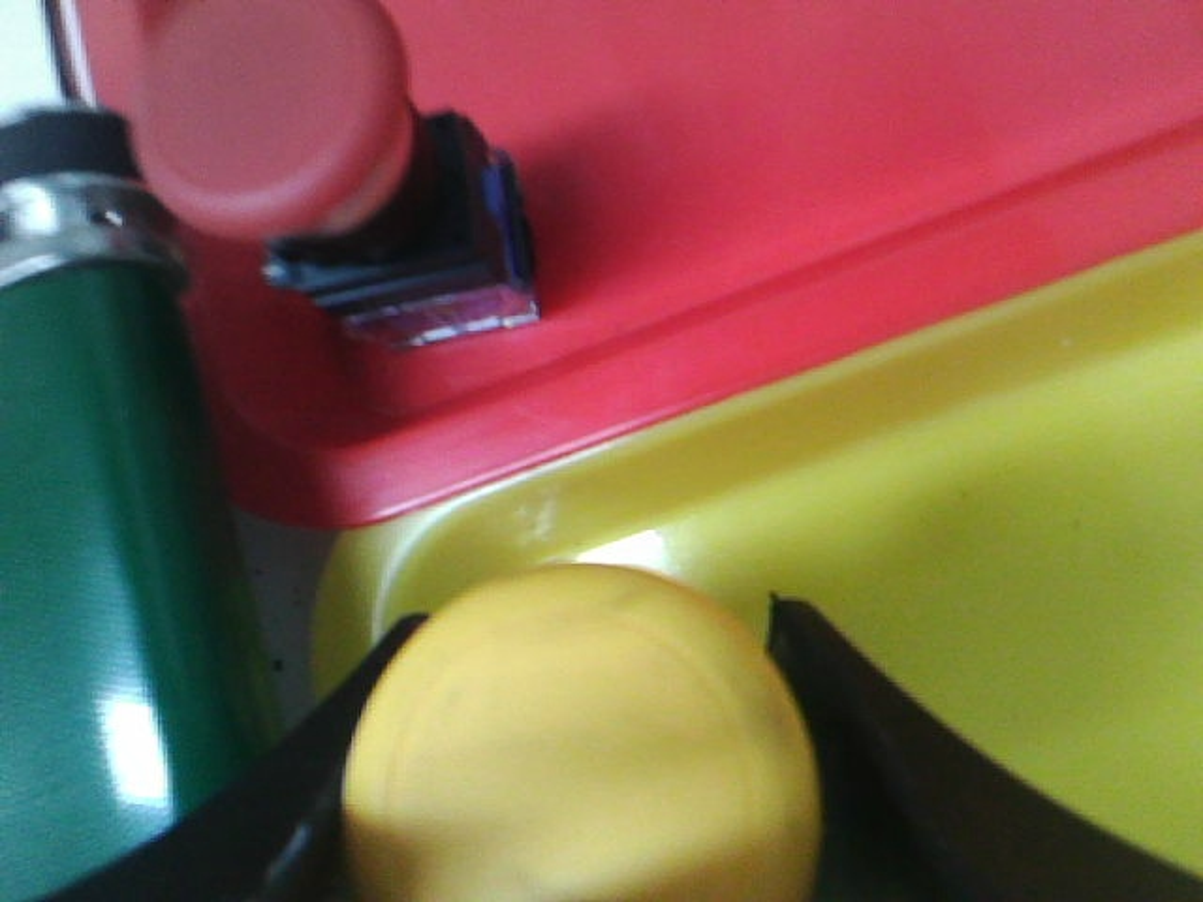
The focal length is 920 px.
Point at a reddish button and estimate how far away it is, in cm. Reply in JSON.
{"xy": [273, 117], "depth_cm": 12.1}
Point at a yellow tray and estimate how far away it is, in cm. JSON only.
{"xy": [974, 489], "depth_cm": 17.1}
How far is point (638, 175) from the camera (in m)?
0.19
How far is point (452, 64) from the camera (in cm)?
20.6
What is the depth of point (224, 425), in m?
0.16
